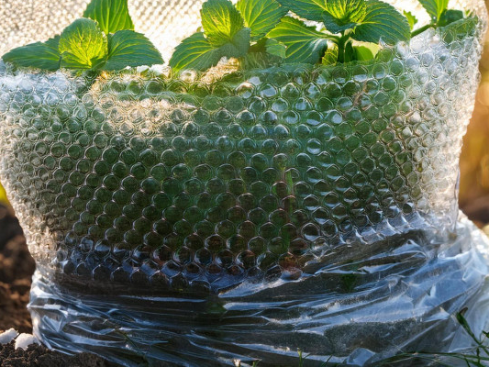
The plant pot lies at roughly 752 millimeters from the camera.
